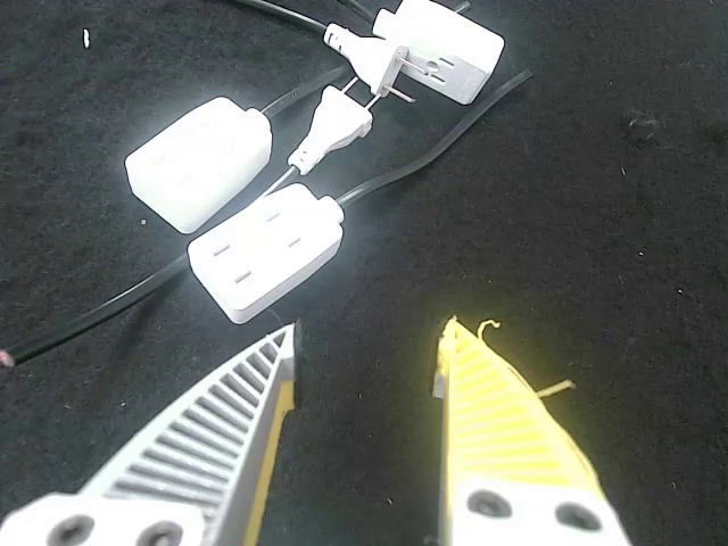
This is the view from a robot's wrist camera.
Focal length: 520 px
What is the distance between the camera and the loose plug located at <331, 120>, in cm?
The camera is 21.1 centimetres from the loose plug located at <331, 120>.

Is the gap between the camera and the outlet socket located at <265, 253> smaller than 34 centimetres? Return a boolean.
True

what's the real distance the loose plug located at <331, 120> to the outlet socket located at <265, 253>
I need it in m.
My estimate is 0.069 metres.

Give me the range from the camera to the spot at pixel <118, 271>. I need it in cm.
I'd estimate 18.1 centimetres.

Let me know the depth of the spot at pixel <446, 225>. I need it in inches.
Depth: 8.5 inches.

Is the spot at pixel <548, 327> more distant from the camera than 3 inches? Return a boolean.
True

